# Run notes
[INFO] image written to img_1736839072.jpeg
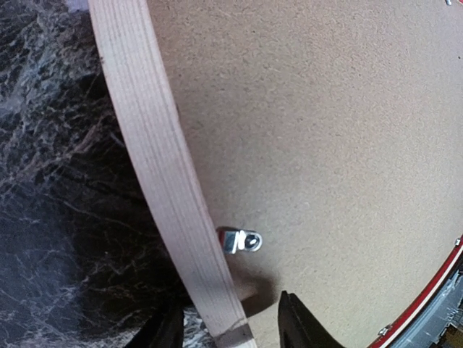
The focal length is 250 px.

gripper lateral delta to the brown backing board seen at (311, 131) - right 1.2 inches
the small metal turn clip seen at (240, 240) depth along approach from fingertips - 0.5 inches
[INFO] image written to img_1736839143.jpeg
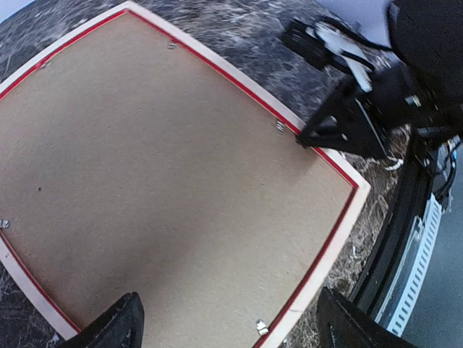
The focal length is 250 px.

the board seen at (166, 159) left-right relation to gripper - left
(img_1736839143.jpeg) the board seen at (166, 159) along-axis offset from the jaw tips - 6.4 inches
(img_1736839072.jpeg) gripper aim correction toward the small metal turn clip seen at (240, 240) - right 0.1 inches, up 1.1 inches
